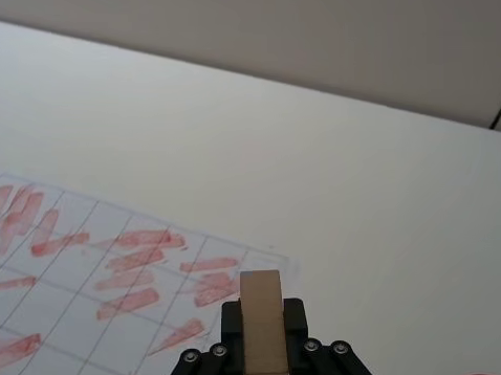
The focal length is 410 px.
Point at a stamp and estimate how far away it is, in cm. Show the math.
Position in the image: (261, 330)
Opposite edges: (243, 331), (285, 329)
Size in the image = sqrt((285 - 243)^2 + (331 - 329)^2) = 42 px
Actual size ≈ 1.6 cm
Distance = focal length * actual size / size in the image = 410 * 1.6 / 42 = 15.6 cm
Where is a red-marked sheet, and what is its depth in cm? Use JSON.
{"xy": [74, 270], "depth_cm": 30.9}
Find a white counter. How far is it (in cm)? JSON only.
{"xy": [357, 184], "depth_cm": 35.4}
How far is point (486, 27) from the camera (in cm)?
34.1
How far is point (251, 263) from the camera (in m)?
0.310
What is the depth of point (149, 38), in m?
0.465
